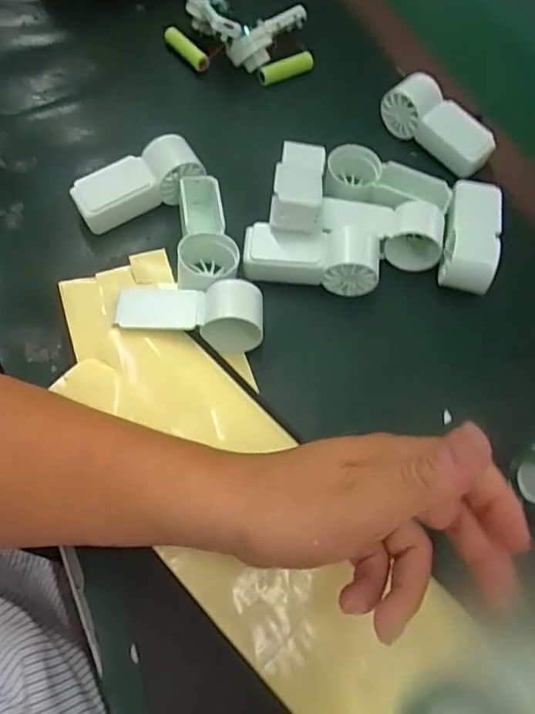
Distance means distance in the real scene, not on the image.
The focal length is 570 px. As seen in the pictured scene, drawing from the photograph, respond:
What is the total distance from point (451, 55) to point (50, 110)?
92.5cm

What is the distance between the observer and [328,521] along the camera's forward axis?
0.22m

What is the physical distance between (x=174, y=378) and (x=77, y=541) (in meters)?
0.11

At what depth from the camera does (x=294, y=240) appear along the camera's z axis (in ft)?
1.27

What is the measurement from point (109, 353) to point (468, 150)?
1.049ft

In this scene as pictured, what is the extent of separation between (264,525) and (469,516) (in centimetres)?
10.1

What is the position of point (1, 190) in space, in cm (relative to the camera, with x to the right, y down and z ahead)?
(-19.7, -12.3, 42.2)

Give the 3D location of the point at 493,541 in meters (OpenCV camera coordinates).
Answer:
(0.104, 0.084, 0.260)

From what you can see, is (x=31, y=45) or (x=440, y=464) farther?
(x=31, y=45)

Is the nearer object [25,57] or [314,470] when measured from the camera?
[314,470]

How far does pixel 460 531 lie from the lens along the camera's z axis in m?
0.27

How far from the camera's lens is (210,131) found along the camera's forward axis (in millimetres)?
532

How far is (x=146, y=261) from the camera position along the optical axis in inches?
15.50

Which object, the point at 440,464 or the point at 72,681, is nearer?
the point at 440,464

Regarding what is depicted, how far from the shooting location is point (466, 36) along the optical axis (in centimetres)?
107.7

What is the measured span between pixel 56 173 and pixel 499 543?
385 millimetres

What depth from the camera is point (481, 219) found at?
15.88 inches

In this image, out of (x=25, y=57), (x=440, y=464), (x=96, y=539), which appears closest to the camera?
(x=440, y=464)

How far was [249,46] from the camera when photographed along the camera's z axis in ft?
1.57

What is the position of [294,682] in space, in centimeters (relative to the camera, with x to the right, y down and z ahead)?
(1.3, 16.5, 28.8)

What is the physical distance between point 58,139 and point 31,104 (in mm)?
61

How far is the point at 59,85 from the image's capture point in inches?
18.70

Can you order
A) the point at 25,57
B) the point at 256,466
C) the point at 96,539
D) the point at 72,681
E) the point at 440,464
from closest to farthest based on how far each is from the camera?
the point at 440,464
the point at 256,466
the point at 96,539
the point at 72,681
the point at 25,57
